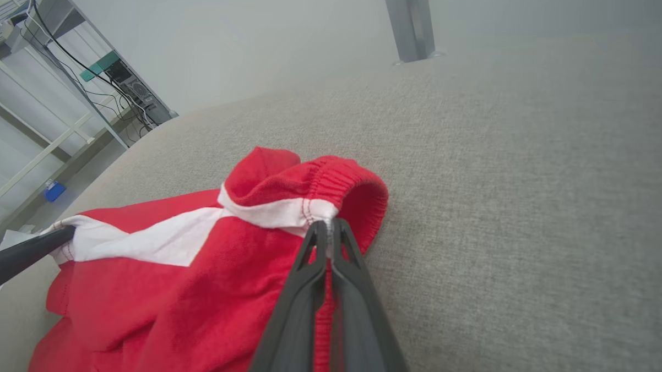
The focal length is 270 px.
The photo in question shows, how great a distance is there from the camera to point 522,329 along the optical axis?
9.8cm

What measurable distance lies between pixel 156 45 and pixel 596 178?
1.08m

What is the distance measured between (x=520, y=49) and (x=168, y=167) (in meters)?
0.40

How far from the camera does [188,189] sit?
27.8 cm

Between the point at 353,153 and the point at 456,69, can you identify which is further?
the point at 456,69

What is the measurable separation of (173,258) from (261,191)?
8.4cm

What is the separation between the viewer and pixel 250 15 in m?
0.66

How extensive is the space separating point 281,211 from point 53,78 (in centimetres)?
295.6

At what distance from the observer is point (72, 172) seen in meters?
2.10

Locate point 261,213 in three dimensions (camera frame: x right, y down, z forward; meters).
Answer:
(-0.031, 0.012, 0.122)

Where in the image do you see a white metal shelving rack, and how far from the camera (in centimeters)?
[86, 97], 159.2 centimeters

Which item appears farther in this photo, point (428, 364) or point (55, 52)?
point (55, 52)

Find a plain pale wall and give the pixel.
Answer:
[248, 39]

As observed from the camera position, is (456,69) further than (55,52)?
No

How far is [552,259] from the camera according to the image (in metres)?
0.11

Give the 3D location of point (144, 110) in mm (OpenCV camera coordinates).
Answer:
(-1154, -469, 1672)

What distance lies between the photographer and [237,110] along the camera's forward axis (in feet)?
1.36

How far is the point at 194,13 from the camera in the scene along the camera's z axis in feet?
2.34

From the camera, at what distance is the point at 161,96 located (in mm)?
1059
